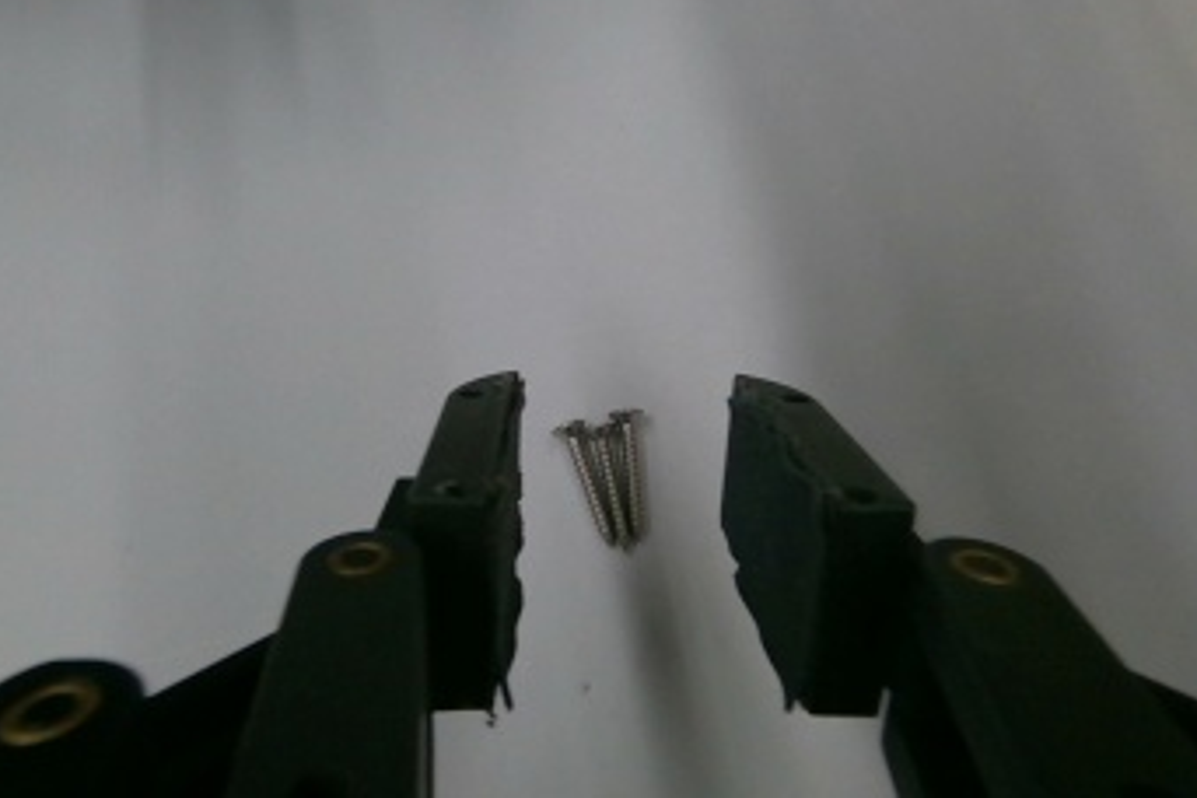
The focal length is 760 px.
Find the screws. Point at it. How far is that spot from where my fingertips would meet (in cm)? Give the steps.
Where the fingertips would meet: pixel (608, 422), depth ≈ 11.2 cm
Screws: pixel (607, 474), depth ≈ 15.0 cm
Forward = object depth − fingertip depth = 15.0 − 11.2 = 3.8 cm
Right of the fingertips ≈ 0.3 cm
Down from the fingertips ≈ 1.2 cm
Total distance = √(forward² + right² + down²) = √(3.8² + 0.3² + 1.2²) = 4.0 cm
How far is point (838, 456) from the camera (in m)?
0.077
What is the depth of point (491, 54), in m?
0.184
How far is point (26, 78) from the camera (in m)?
0.200
